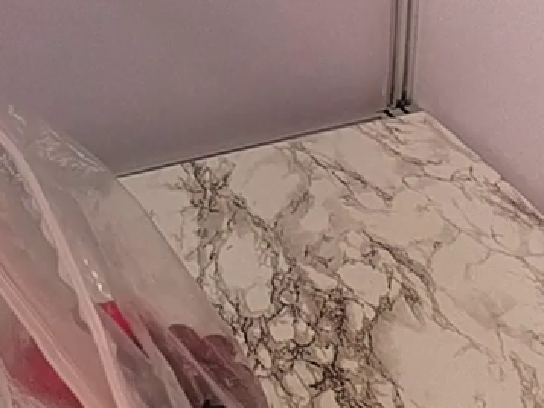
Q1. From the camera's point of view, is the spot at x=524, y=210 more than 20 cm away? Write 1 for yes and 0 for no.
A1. 1

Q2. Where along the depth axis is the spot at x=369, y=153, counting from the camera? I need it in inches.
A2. Roughly 26.5 in from the viewpoint.

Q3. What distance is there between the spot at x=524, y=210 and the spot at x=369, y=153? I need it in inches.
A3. roughly 8.4 in

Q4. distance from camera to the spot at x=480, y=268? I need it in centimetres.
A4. Estimated at 50.2 cm.

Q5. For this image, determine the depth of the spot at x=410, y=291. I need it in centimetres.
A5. Roughly 48.6 cm.

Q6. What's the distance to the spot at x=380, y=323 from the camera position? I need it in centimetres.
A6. Its depth is about 45.7 cm.

